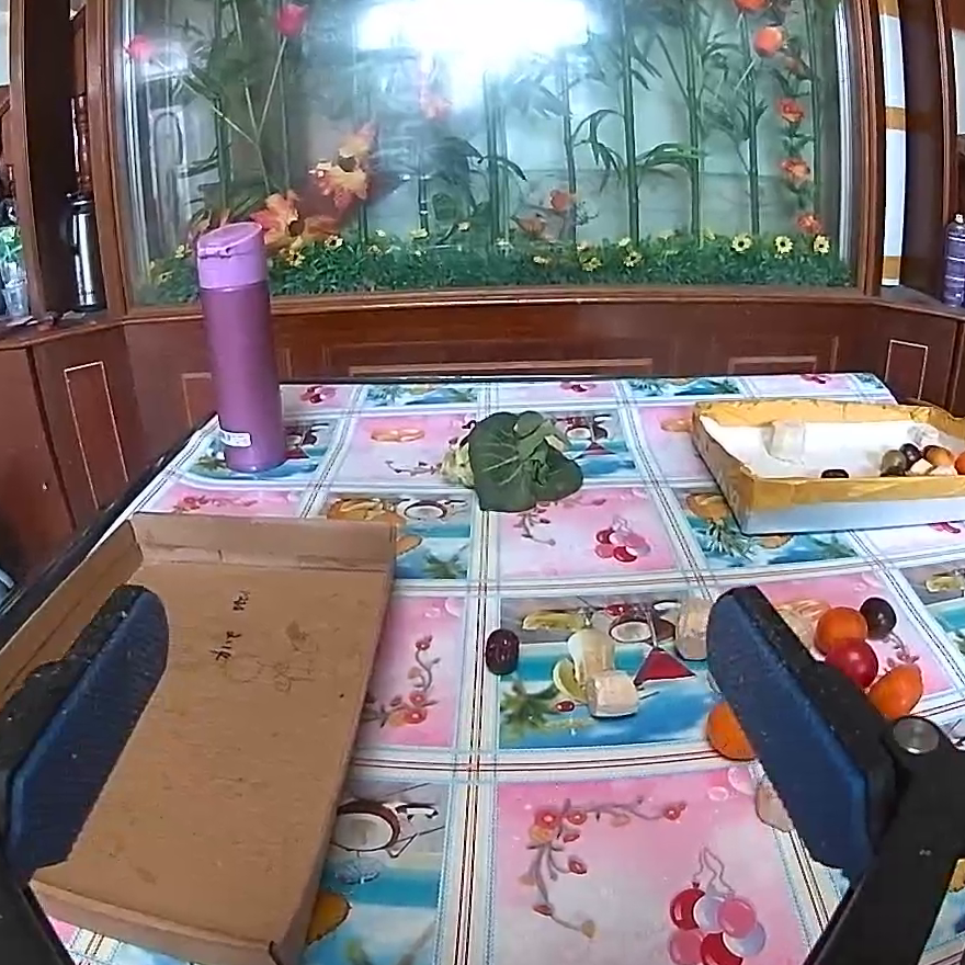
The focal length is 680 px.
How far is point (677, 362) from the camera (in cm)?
144.5
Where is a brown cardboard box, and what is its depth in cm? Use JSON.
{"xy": [201, 848], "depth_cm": 23.5}
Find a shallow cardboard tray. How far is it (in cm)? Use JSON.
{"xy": [780, 501], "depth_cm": 44.4}
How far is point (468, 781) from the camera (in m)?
0.281
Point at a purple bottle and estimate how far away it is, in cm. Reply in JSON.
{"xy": [231, 253], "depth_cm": 55.4}
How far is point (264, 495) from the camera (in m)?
0.573
